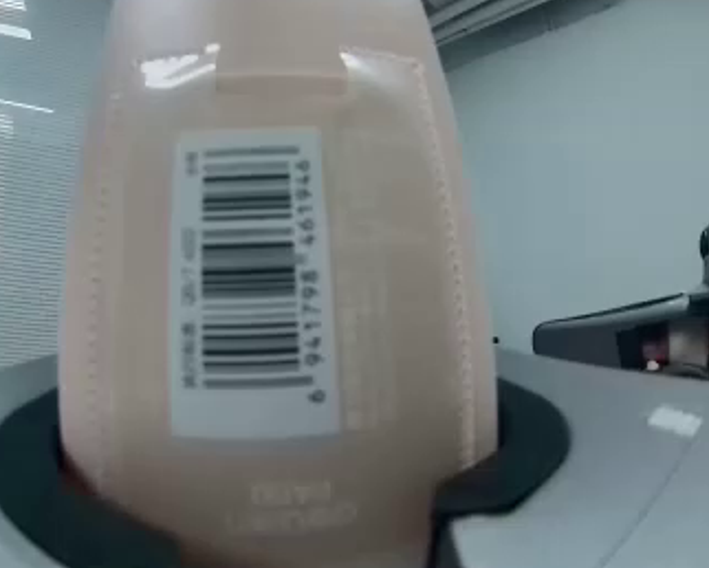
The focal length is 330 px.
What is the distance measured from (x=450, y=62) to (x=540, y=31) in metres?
0.808

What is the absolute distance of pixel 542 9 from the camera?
6.280ft

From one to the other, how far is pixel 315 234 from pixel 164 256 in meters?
0.029

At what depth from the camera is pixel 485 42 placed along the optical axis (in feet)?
7.436

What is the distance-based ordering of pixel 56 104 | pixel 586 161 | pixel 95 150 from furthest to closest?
1. pixel 586 161
2. pixel 56 104
3. pixel 95 150

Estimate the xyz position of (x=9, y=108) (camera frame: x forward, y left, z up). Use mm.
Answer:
(777, 1405, 611)

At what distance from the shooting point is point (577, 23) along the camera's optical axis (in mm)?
1785

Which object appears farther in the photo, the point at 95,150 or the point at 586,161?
the point at 586,161

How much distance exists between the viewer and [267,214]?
60mm

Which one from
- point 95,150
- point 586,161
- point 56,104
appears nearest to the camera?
point 95,150

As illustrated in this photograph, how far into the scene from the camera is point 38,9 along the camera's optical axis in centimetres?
71.0

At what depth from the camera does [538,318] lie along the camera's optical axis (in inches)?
89.15

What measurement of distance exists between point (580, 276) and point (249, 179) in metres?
2.516

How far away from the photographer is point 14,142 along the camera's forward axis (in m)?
0.830

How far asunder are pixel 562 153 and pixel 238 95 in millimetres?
2605

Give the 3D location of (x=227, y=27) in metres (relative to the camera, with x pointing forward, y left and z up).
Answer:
(0.058, 0.028, 0.059)

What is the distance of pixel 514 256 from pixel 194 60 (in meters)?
2.559

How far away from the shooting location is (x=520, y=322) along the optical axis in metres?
2.329

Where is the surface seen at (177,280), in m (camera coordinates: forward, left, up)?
(0.056, 0.032, -0.001)

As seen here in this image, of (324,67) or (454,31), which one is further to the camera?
(454,31)

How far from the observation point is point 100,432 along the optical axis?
0.173ft

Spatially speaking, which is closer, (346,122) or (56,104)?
(346,122)
